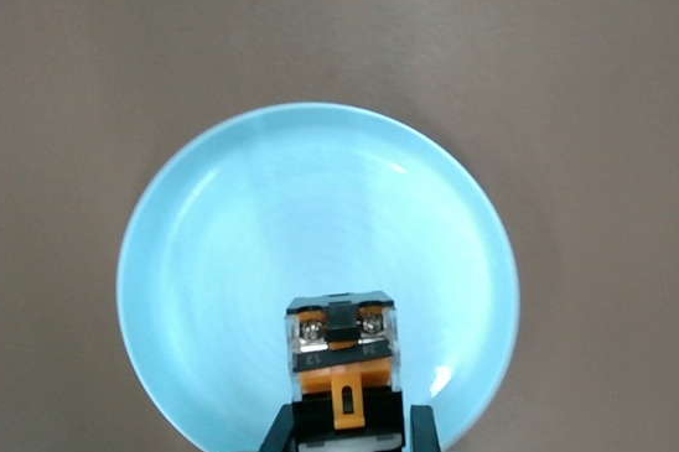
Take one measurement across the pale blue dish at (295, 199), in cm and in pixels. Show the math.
Physical size ≈ 18.3 cm
Edges: (116, 286), (515, 267)
Apparent size = √((515 - 116)² + (286 - 267)²) = 399 px
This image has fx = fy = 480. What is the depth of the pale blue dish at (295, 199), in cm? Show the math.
Distance from the camera = focal length · physical size / apparent size = 480 · 18.3 / 399 = 22.0 cm
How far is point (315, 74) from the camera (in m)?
0.222
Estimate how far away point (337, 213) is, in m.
0.232
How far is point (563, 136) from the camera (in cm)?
23.0
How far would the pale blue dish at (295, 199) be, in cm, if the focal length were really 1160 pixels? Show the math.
Distance from the camera = focal length · physical size / apparent size = 1160 · 18.3 / 399 = 53.2 cm
